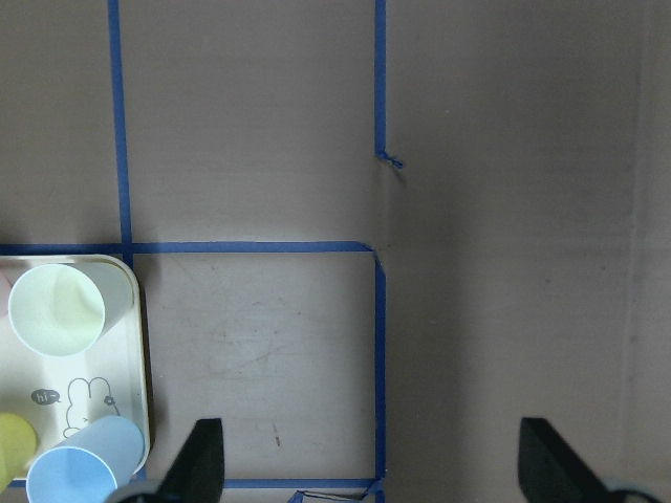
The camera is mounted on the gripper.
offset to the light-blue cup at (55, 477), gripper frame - 10.3 in to the left; 6.6 in down; 9.8 in forward
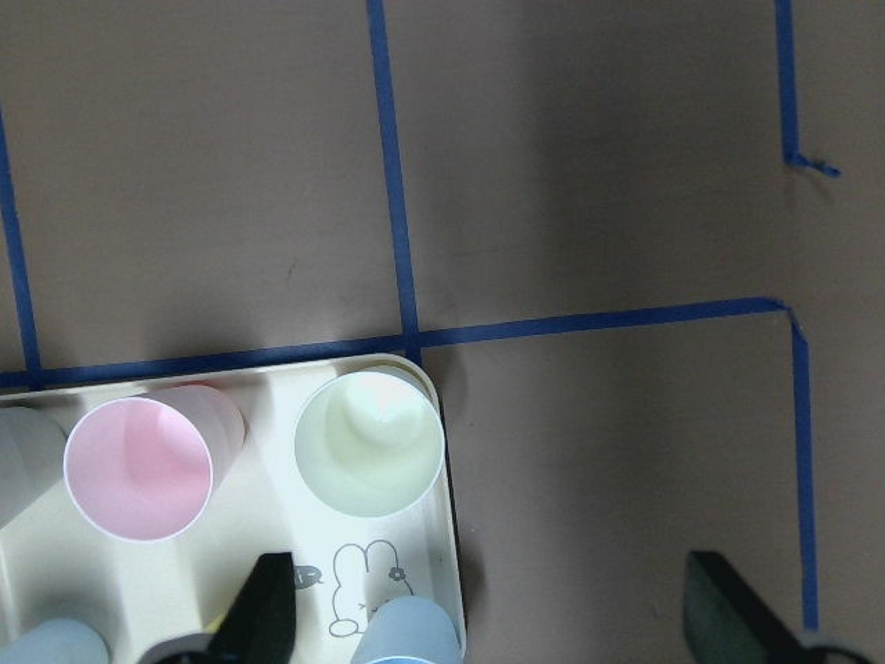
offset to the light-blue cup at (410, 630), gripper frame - 1.3 in to the left; 5.2 in down; 7.6 in forward
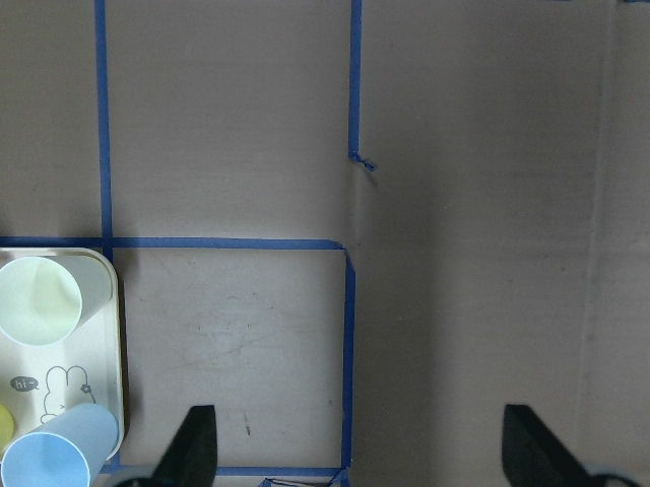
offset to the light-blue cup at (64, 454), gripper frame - 10.6 in to the left; 7.0 in down; 11.0 in forward
